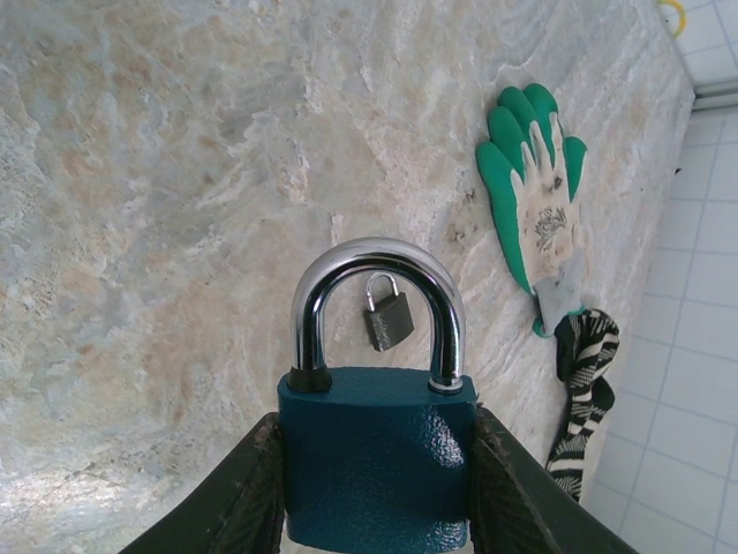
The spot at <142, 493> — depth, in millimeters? Its depth is about 218 millimeters.
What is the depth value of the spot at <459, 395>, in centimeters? Looks like 8.6 centimeters.
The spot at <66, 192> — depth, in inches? Roughly 7.2 inches.
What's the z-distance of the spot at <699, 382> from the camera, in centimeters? 58.5 centimeters or so.
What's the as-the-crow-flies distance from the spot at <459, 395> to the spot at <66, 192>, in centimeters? About 18.0 centimeters apart.
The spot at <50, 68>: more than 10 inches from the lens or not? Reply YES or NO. NO.
